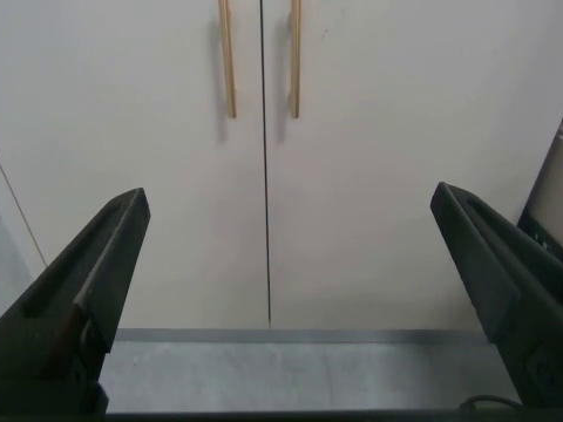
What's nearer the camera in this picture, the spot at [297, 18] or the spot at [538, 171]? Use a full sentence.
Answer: From the camera's viewpoint, the closer of the spot at [297, 18] and the spot at [538, 171] is the spot at [297, 18].
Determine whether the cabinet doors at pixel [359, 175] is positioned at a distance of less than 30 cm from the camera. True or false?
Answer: False.
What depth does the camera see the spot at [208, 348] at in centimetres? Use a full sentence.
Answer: Looking through the camera, the spot at [208, 348] is about 89.9 cm away.
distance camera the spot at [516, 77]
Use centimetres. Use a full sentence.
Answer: From the viewpoint of this photo, the spot at [516, 77] is 50.7 cm away.
